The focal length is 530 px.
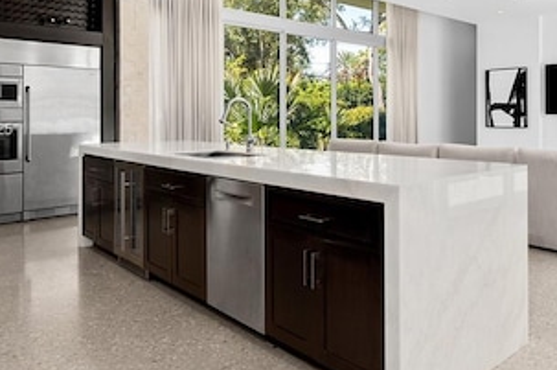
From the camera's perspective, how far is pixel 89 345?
2.72 m

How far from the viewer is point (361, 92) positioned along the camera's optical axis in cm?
840

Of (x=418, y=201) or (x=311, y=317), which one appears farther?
(x=311, y=317)

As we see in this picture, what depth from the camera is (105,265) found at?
13.3ft

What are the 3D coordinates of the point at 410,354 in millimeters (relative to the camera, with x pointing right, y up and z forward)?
(461, -571, 1829)

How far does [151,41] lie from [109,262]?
2997 millimetres

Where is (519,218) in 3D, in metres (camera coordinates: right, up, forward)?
(1.09, -0.15, 2.29)

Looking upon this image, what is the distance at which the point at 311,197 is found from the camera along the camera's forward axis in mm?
2167

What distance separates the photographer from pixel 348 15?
809 cm

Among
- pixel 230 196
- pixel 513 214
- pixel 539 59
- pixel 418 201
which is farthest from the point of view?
pixel 539 59

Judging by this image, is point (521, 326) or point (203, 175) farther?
point (203, 175)

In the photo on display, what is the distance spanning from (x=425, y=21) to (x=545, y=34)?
205 cm

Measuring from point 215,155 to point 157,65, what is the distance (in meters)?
3.22

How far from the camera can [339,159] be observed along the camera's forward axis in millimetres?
2806

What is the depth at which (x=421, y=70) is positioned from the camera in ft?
29.3

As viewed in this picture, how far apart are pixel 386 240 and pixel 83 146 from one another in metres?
3.29

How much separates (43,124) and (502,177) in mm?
4777

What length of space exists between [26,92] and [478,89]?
6946 mm

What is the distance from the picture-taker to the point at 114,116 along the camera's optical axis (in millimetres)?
5998

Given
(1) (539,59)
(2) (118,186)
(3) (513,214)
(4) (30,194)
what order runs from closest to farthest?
1. (3) (513,214)
2. (2) (118,186)
3. (4) (30,194)
4. (1) (539,59)

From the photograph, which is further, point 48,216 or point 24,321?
point 48,216

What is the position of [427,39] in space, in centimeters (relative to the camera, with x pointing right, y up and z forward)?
(267, 259, 898)

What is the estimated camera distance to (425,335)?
1.88 meters
